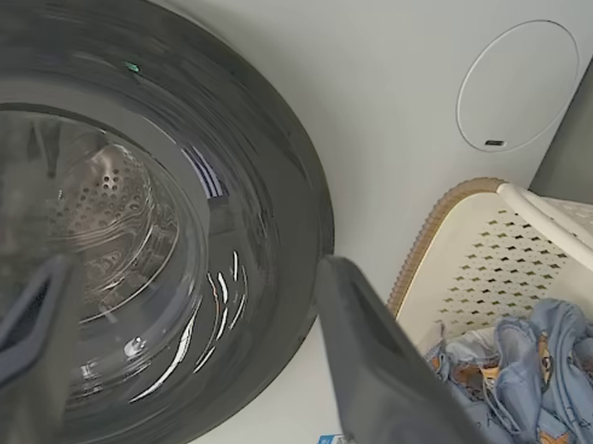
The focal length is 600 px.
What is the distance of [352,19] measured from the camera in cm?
42.1

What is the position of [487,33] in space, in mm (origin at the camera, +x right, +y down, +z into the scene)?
(140, -141, 467)

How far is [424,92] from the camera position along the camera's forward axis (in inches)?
18.78

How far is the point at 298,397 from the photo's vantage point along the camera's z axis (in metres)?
0.63

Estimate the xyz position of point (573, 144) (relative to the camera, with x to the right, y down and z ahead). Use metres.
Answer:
(0.235, -0.068, 0.561)

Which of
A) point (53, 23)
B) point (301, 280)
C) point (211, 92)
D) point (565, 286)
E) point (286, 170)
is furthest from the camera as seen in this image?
point (565, 286)

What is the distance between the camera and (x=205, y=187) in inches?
16.92

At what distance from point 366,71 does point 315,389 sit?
0.33m

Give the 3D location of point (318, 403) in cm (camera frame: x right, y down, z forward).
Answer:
(2.0, 18.7, 64.4)

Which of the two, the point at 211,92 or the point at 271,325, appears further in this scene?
the point at 271,325

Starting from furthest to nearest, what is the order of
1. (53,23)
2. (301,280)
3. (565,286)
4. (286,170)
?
(565,286), (301,280), (286,170), (53,23)

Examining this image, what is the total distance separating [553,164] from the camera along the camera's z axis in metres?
0.58

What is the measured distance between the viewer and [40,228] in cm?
47.1

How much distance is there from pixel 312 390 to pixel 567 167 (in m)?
0.32

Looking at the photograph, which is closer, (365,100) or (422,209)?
(365,100)

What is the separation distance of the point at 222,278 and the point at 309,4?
22.0 centimetres

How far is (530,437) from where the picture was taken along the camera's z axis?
487mm

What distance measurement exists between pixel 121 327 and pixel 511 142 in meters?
0.38

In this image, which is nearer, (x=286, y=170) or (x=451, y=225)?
(x=286, y=170)

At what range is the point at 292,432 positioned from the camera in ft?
2.16

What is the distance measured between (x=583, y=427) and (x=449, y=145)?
0.22 metres

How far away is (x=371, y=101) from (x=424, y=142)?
0.218ft

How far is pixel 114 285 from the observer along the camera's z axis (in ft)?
1.74
